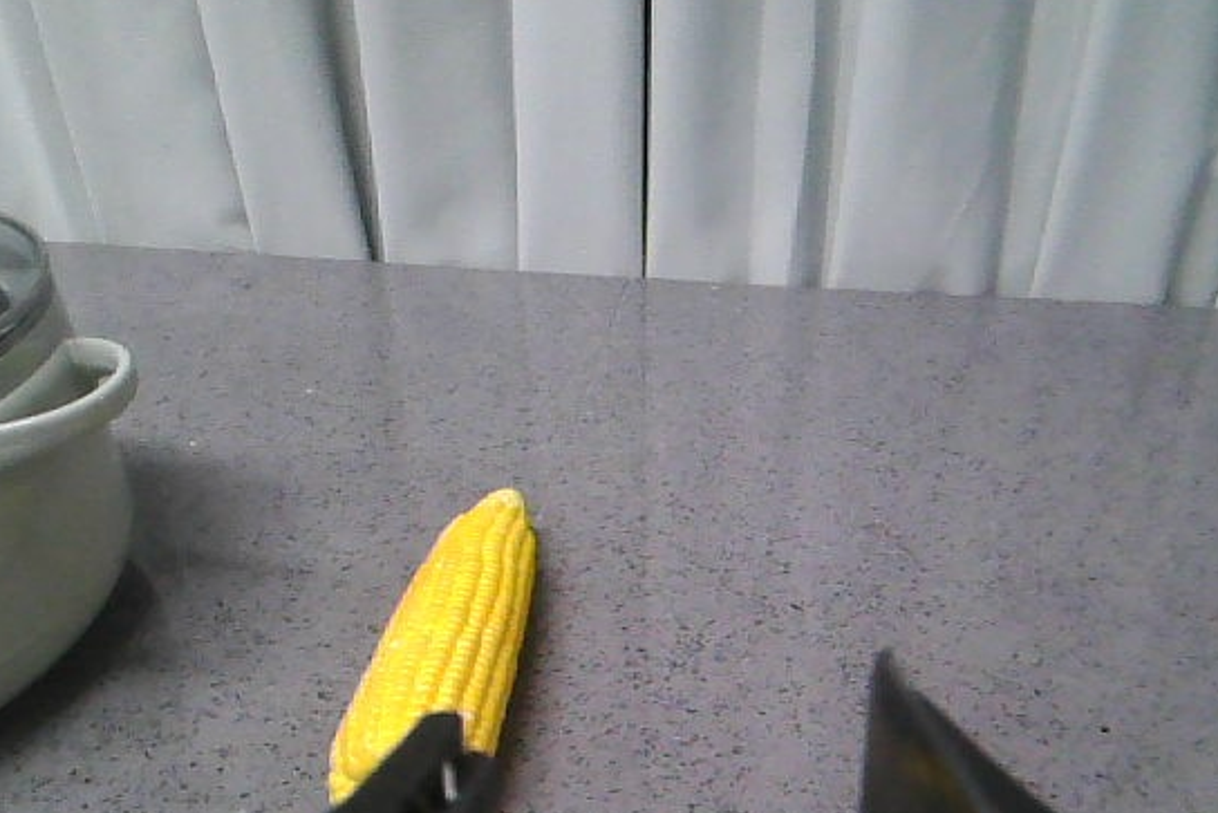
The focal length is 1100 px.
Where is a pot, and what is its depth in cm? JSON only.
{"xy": [34, 482], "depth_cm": 37.9}
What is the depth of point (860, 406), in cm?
62.6
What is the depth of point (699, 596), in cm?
47.9
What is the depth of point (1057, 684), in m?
0.435
